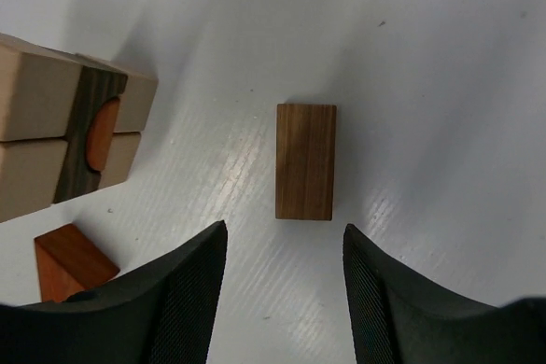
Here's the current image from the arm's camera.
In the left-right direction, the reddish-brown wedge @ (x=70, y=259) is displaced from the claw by 4.6 inches to the left.
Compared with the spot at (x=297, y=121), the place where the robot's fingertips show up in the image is lower.
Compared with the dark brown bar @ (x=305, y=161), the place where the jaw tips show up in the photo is lower.
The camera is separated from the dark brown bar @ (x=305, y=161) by 7.3 inches.
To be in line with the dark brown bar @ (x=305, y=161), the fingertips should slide 0.4 inches to the right.
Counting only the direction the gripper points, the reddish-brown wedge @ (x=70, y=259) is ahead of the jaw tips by 0.4 inches.
